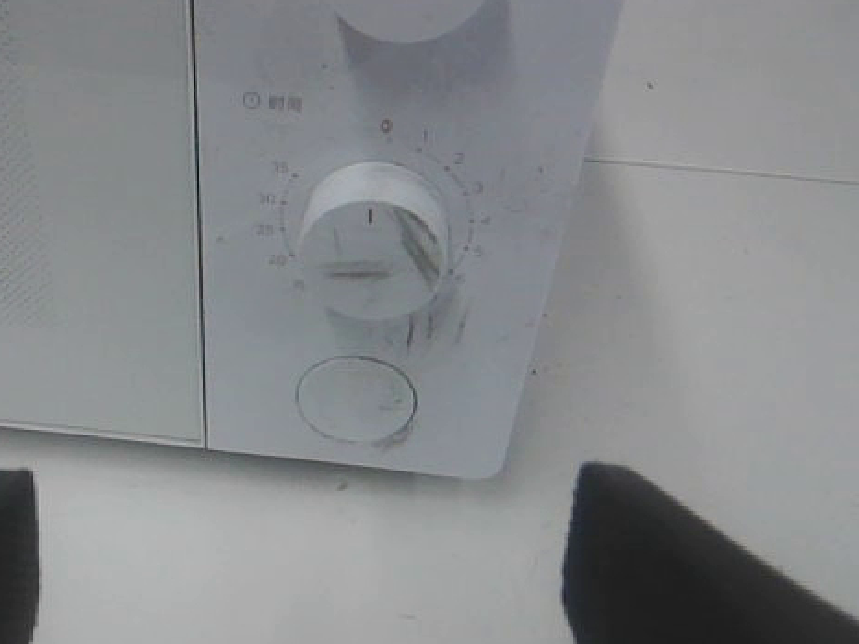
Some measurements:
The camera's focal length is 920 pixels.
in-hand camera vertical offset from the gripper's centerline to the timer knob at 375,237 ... up by 0.007 m
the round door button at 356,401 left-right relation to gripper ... right
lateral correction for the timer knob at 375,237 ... right
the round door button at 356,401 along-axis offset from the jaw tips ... 0.145 m
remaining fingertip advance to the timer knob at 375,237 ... 0.108 m
